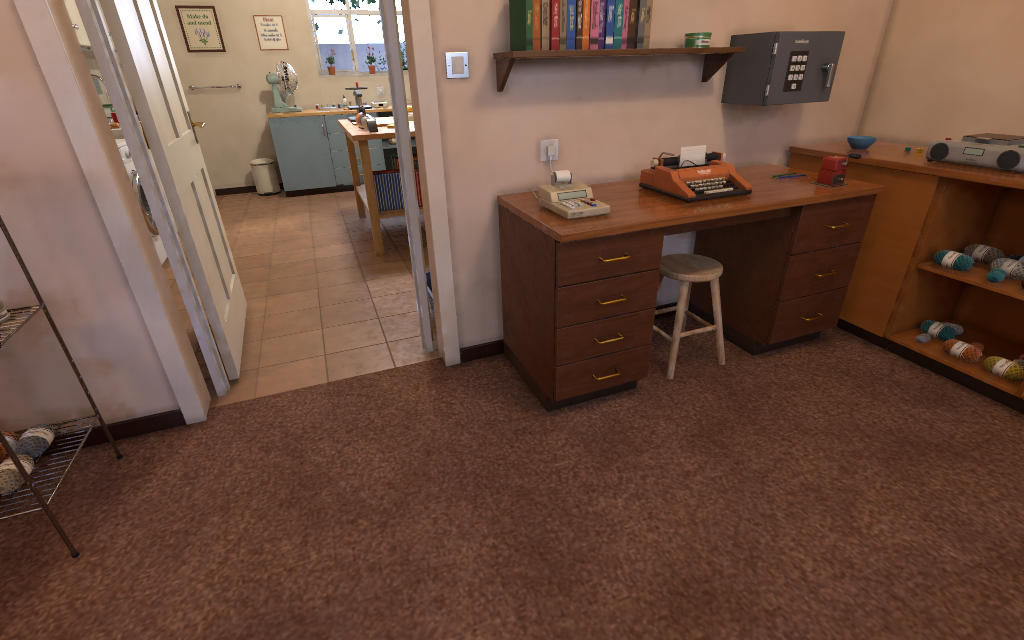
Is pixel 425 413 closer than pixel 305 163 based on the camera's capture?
Yes

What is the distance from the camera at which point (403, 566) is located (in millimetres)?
1381

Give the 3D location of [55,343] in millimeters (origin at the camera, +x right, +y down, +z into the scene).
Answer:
(-1565, 81, 1696)

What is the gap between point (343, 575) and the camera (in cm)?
136.1

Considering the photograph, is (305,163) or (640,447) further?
(305,163)

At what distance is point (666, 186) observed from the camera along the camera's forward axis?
1934 mm

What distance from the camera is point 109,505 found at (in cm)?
160.7

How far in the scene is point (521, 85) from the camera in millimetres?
1910

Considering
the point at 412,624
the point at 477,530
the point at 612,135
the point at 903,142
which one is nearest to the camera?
the point at 412,624

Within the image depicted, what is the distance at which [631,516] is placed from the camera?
4.964 ft

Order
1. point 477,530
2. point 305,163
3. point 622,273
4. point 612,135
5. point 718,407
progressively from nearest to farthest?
1. point 477,530
2. point 622,273
3. point 718,407
4. point 612,135
5. point 305,163

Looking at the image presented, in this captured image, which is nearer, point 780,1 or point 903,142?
point 780,1

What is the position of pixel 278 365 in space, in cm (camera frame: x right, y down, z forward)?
(-110.9, 21.6, 235.0)

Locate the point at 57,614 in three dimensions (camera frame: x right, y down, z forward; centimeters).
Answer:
(-117.9, 76.4, 128.3)

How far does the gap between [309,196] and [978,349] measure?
5662 millimetres

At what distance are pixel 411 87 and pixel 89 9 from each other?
976 mm

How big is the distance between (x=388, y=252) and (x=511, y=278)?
6.444 feet

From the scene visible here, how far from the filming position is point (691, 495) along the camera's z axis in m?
1.58

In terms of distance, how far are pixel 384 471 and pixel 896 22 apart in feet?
10.17

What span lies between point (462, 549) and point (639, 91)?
6.209 ft

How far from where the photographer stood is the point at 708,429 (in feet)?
6.11

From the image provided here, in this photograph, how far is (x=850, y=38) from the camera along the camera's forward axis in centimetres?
238.8

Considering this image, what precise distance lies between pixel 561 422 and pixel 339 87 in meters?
5.34
